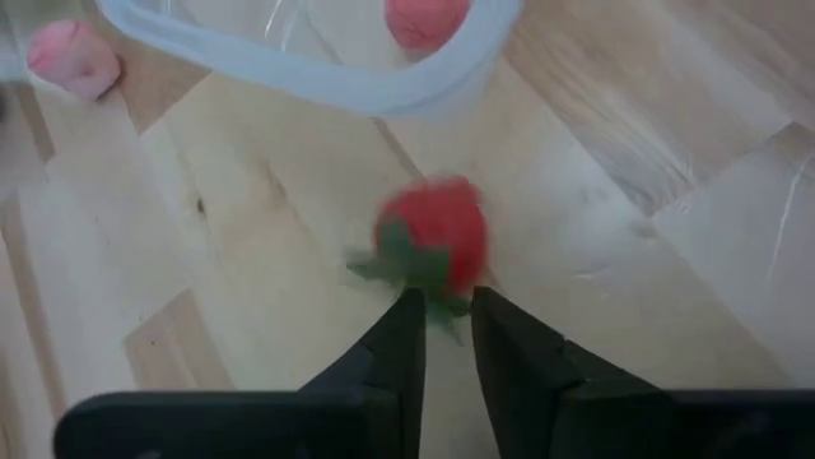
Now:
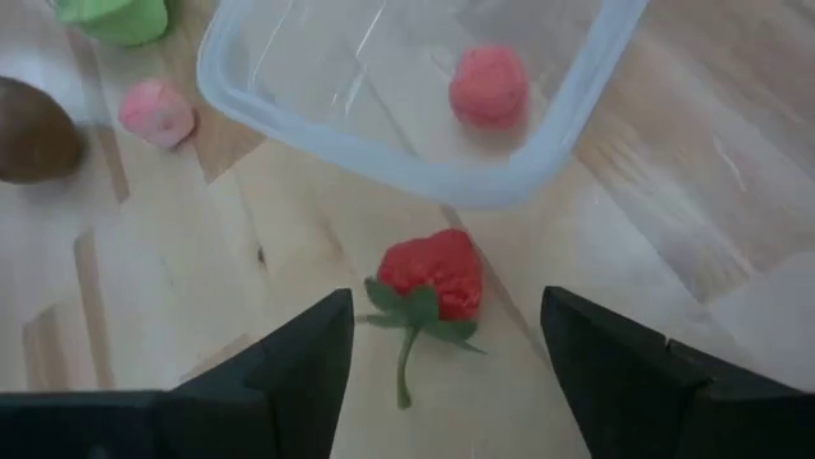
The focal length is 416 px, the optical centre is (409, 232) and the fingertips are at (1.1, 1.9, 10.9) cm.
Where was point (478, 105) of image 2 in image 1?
[412, 20]
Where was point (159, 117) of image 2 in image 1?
[74, 61]
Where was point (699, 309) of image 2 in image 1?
[645, 222]
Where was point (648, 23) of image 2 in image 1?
out of view
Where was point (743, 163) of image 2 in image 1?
[686, 71]
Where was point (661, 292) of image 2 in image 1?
[607, 208]
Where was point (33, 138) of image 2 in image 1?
out of view
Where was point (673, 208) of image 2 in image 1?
[617, 123]
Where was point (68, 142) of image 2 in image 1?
out of view
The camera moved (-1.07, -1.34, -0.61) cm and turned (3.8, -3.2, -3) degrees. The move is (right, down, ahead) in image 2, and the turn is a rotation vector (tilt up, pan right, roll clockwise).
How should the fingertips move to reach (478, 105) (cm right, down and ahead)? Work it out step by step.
In image 1: (412, 20)
Lens distortion: small
Without the rotation = (412, 20) rotated by (-3.8, 3.2, 3) degrees = (445, 54)
Parallax in y = 54 - 105 = -51 px
Pixels from centre = 54 - 232 = -178 px
Depth = (focal length * move down - pixels from centre * move ahead) / parallax = (416 * (-1.34) - (-178) * (-0.61)) / (-51) = (-557.44 - 108.58) / (-51) = -666.02 / (-51) = 13.1 cm
Right of the camera = (x - centre x) * depth / focal length = (478 - 409) * 13.1 / 416 = 2.2 cm
Down from the camera = (y - centre y) * depth / focal length = (105 - 232) * 13.1 / 416 = -4.0 cm
Offset = (right, down, depth) - fingertips = (2.2, -4.0, 13.1) - (1.1, 1.9, 10.9) = (1.1, -5.9, 2.2) cm
Would the fingertips close on that exact spot? no
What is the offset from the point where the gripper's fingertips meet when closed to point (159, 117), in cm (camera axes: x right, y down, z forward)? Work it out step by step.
In image 1: (74, 61)
Lens distortion: small
Without the rotation = (74, 61) rotated by (-3.8, 3.2, 3) degrees = (126, 83)
Parallax in y = 83 - 117 = -34 px
Pixels from centre = 83 - 232 = -149 px
Depth = (focal length * move down - pixels from centre * move ahead) / parallax = (416 * (-1.34) - (-149) * (-0.61)) / (-34) = (-557.44 - 90.89) / (-34) = -648.33 / (-34) = 19.1 cm
Right of the camera = (x - centre x) * depth / focal length = (159 - 409) * 19.1 / 416 = -11.5 cm
Down from the camera = (y - centre y) * depth / focal length = (117 - 232) * 19.1 / 416 = -5.3 cm
Offset = (right, down, depth) - fingertips = (-11.5, -5.3, 19.1) - (1.1, 1.9, 10.9) = (-12.6, -7.2, 8.2) cm
Would the fingertips close on that exact spot? no
